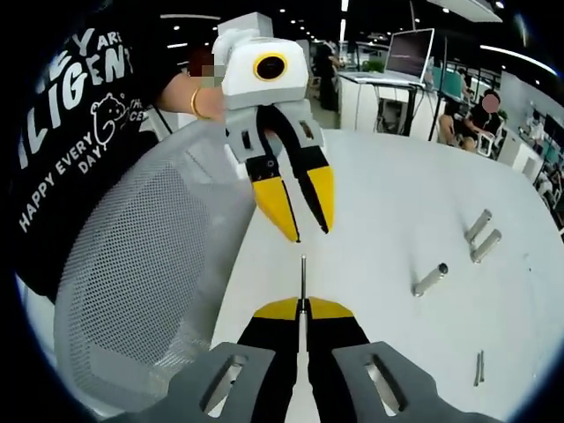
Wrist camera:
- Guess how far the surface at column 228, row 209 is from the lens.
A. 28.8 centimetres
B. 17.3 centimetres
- A.
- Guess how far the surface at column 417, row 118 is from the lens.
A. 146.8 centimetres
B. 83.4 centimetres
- A.
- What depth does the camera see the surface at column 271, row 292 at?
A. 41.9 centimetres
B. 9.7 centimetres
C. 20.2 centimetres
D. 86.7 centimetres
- C.
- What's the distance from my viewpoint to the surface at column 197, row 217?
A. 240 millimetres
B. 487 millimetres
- A.
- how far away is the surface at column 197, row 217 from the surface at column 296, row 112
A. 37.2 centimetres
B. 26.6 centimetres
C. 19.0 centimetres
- C.
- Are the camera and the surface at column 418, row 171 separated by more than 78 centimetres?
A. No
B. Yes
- A.
